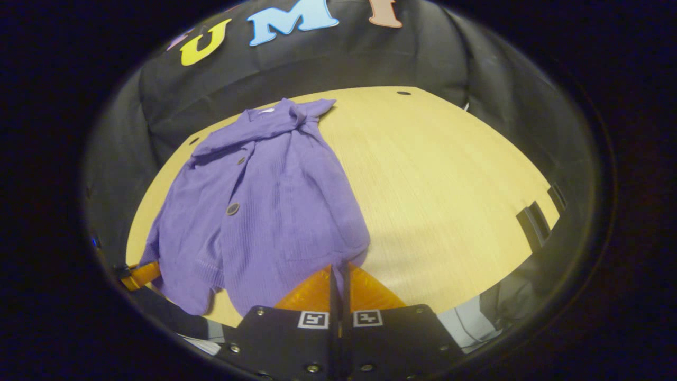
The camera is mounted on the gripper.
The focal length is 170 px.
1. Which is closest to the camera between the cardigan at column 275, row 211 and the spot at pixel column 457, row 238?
The spot at pixel column 457, row 238
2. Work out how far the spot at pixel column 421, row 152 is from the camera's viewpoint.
24.3 centimetres
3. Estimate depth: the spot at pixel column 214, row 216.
19.3 centimetres
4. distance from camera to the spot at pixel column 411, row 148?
25.3 centimetres
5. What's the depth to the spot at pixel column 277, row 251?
16.0 centimetres
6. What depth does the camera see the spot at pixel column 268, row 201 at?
20.3 centimetres
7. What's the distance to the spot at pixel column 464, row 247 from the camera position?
14.0 centimetres
